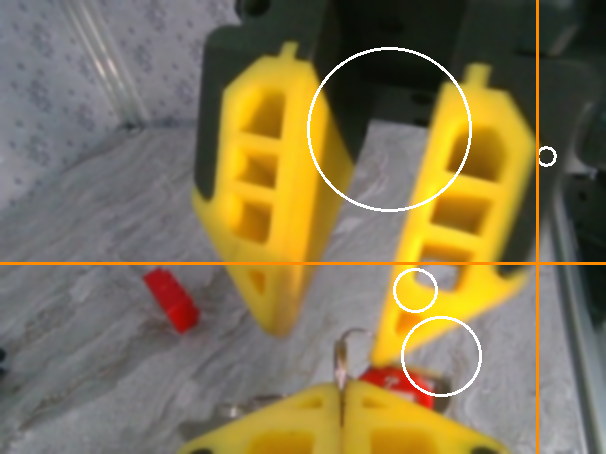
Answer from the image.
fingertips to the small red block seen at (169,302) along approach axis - 240 mm.
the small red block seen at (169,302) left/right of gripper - Left.
